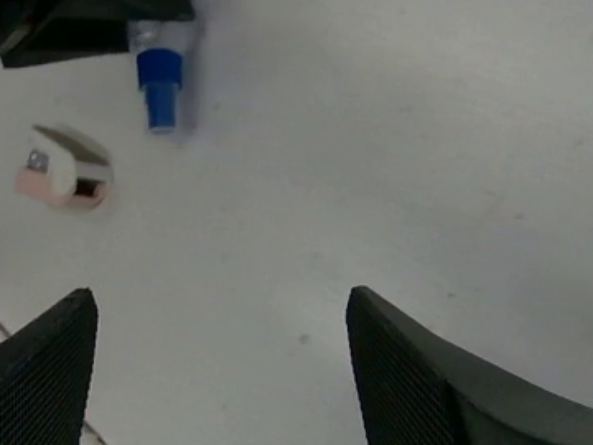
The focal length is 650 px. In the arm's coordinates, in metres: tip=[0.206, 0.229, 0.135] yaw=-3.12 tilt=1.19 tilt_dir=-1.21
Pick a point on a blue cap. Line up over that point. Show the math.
Blue cap: pixel (158, 66)
Where the gripper would land: (436, 304)
Error right in the image ~ -0.119 m
Error up in the image ~ 0.117 m
Image right, in the arm's axes = (cos(yaw), sin(yaw)) = (cos(-3.12), sin(-3.12)) = (-1.000, -0.022)
Image up, in the arm's axes = (-sin(yaw), cos(yaw)) = (0.022, -1.000)
Move = error right * image right + error up * image up = -0.119 * (-1.000, -0.022) + 0.117 * (0.022, -1.000) = (0.122, -0.114) m
New position = tip + move = (0.206, 0.229) + (0.122, -0.114) = (0.328, 0.115) m
Distance to move = sqrt(0.122**2 + (-0.114)**2) = 0.167 m
Lined up before moving (within 0.02 m)? 0.167 >= 0.02, so no
